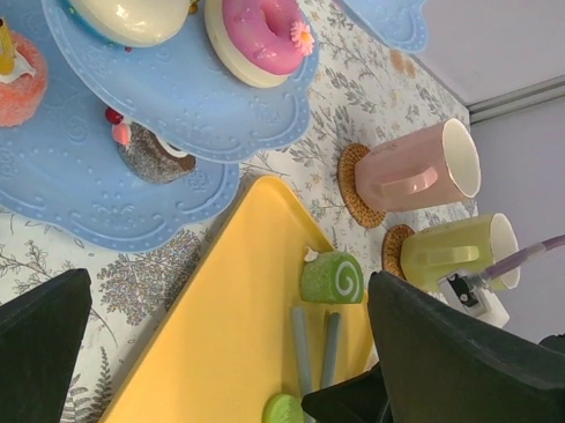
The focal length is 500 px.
[request] Were the pink pastry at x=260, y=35 swapped with the pink mug, would the pink pastry move toward the right side of the frame?
[reply] Yes
[request] Imagine arms parked at each side of the frame. Which arm, right or left, would need to stretch more to reach the white doughnut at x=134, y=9?
[reply] Right
[request] Rotate the picture 270 degrees clockwise. Does the pink pastry end up above or below the white doughnut?
[reply] Above
[request] Were the two exactly the same model, which would appear tinier in this gripper's view, the pink pastry or the pink mug?
[reply] The pink mug
[request] Sweeping upward from the bottom border of the picture, would the pink mug be reached before the pink pastry?
[reply] Yes
